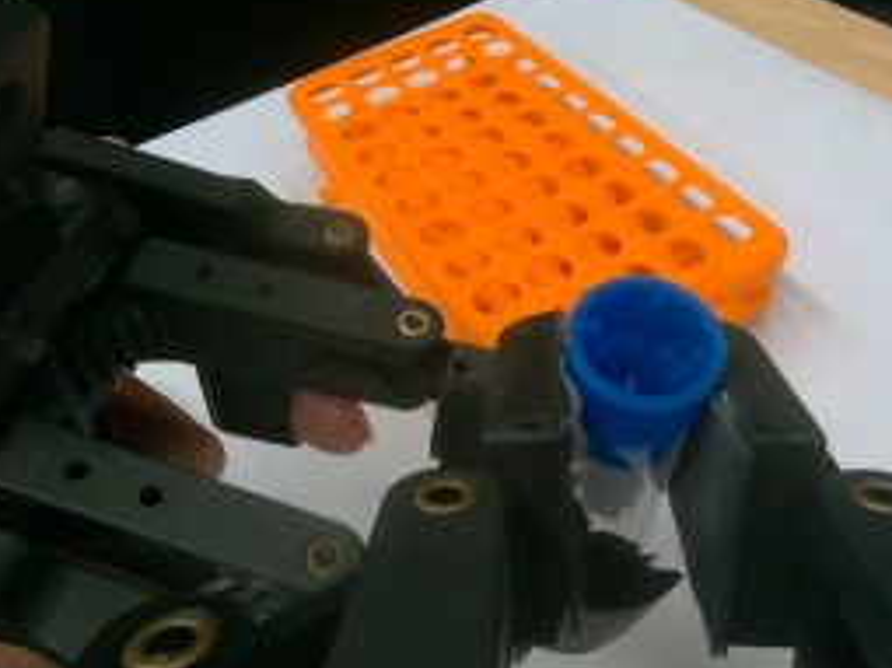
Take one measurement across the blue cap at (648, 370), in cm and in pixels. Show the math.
True size ≈ 2.2 cm
Edge pixels: (635, 276), (660, 449)
Size in pixels = √((660 - 635)² + (449 - 276)²) = 175 px
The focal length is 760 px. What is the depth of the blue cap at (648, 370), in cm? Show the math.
Distance from the camera = focal length × true size / size in pixels = 760 × 2.2 / 175 = 9.6 cm
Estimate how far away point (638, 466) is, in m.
0.09
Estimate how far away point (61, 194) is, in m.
0.12
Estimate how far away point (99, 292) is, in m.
0.12
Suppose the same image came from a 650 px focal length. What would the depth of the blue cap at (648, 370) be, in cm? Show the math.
Distance from the camera = focal length × true size / size in pixels = 650 × 2.2 / 175 = 8.2 cm
